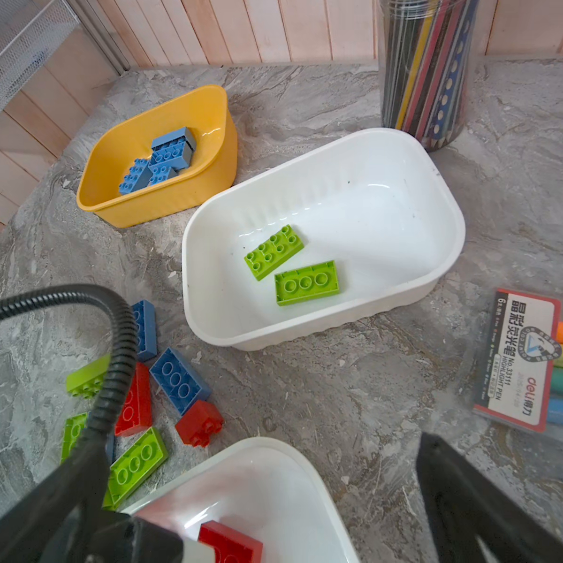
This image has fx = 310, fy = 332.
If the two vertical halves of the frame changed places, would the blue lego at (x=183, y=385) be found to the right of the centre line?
Yes

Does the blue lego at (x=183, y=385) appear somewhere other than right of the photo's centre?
Yes

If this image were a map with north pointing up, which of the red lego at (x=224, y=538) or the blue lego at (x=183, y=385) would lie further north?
The blue lego

